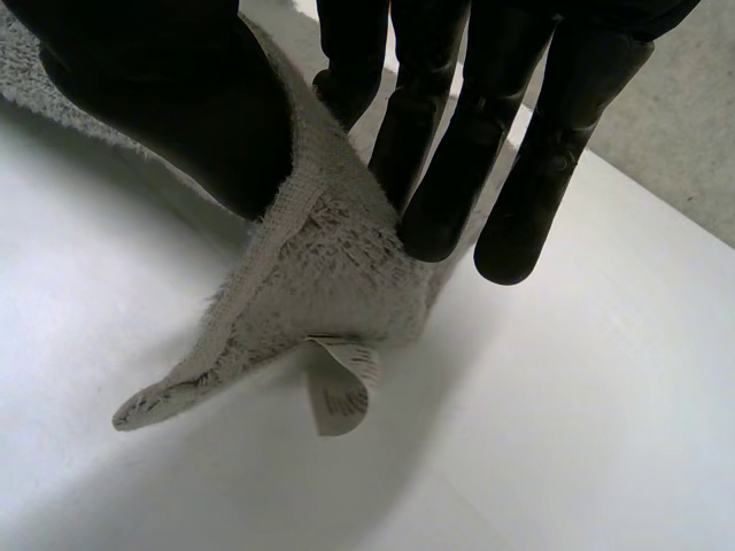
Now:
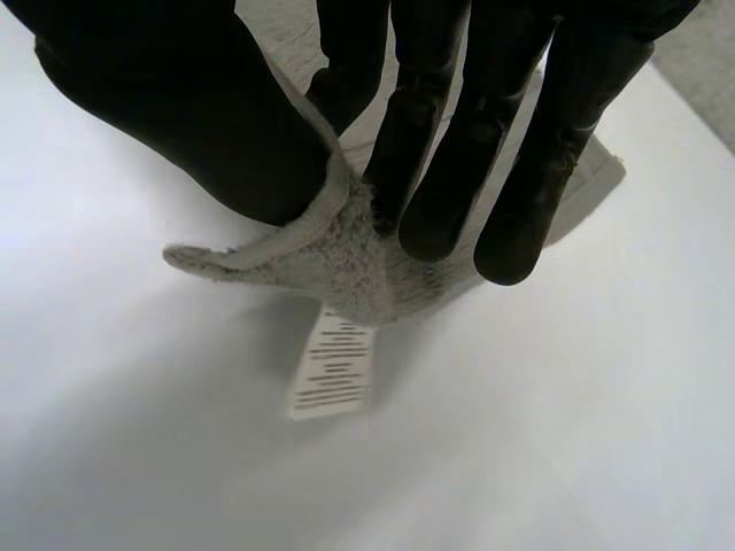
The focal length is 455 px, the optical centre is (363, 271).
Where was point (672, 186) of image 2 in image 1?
[628, 237]
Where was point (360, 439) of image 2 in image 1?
out of view
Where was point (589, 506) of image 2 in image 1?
out of view
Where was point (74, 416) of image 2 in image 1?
out of view
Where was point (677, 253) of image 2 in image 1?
[665, 307]
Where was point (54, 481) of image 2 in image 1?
out of view
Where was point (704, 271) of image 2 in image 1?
[699, 322]
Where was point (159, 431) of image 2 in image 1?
out of view
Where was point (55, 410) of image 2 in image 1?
out of view
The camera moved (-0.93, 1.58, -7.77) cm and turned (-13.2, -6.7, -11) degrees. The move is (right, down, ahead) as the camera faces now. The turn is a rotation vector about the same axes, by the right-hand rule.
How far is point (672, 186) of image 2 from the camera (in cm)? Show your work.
Match in image 1: (628, 237)
Lens distortion: small
With the camera's turn undone = (628, 237) rotated by (13.2, 6.7, 11) degrees = (728, 185)
Parallax in x = 728 − 672 = 56 px
Pixels from centre = 728 − 363 = 365 px
Depth = (focal length × move right − pixels from centre × move ahead) ÷ parallax = (455 × (-0.93) − 365 × (-7.77)) ÷ 56 = (-423.15 − (-2836.05)) ÷ 56 = 2412.9 ÷ 56 = 43.1 cm
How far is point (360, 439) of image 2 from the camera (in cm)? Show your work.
Match in image 1: out of view, so can't triangulate
Estimated depth ≈ 22.8 cm
